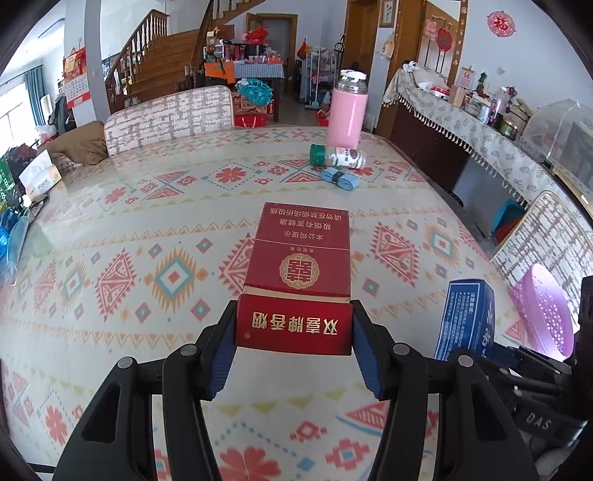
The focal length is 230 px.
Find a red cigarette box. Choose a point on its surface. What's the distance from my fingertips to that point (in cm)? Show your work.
Where the fingertips would meet: pixel (295, 305), depth ~ 13.1 cm
Red cigarette box: pixel (295, 306), depth ~ 10.5 cm
Ahead = object depth - fingertip depth = 10.5 - 13.1 = -2.6 cm
Right of the fingertips ~ 0.0 cm
Down from the fingertips ~ -0.6 cm
Distance = sqrt(ahead**2 + right**2 + down**2) = sqrt((-2.6)**2 + 0.0**2 + (-0.6)**2) = 2.7 cm
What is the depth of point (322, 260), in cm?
12.0
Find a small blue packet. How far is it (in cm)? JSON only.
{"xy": [468, 314], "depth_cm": 13.3}
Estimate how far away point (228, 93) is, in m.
0.498
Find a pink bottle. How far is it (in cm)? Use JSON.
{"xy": [348, 99], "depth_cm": 35.1}
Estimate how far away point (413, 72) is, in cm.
107.4
